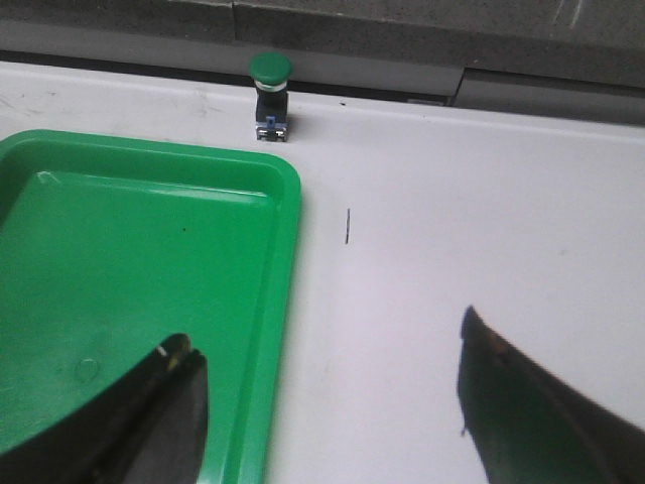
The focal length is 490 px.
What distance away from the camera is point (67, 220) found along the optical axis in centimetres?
41.4

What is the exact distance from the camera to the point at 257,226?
0.425m

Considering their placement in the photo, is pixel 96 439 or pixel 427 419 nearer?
pixel 96 439

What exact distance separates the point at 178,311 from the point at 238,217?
9.7cm

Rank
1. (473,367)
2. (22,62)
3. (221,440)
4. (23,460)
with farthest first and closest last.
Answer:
(22,62) > (221,440) > (473,367) > (23,460)

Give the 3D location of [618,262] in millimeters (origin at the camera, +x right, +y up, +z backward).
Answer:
(257, -28, -430)

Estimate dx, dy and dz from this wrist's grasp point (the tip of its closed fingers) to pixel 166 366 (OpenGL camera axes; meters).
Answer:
(-0.032, 0.006, 0.022)

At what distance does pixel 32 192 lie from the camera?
0.428m

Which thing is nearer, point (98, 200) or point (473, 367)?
point (473, 367)

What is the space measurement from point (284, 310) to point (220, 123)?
0.230 meters

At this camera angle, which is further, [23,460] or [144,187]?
[144,187]

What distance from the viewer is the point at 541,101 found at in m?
0.527

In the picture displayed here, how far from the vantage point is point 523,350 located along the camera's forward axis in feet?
1.240

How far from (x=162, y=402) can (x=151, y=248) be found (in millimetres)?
333

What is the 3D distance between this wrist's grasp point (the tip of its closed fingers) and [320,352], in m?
0.255

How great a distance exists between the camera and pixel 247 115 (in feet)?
1.661

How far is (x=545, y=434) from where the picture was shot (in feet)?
0.244

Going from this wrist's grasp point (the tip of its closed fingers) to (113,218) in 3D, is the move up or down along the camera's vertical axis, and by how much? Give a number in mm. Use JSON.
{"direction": "up", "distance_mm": 42}

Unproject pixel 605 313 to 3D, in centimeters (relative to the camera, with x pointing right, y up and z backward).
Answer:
(22.8, -6.6, -40.0)

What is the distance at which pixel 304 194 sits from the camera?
451 millimetres

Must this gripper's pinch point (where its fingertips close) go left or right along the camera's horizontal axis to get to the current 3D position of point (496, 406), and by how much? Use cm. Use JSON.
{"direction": "right", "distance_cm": 3.0}

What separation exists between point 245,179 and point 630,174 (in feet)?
1.230

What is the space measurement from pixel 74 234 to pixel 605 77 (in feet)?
1.637

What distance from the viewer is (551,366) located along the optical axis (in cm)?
37.2

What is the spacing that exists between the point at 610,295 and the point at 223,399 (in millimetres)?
318

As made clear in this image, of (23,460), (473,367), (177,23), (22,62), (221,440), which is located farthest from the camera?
(22,62)

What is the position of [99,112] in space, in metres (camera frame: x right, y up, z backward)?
(-0.217, 0.116, -0.493)
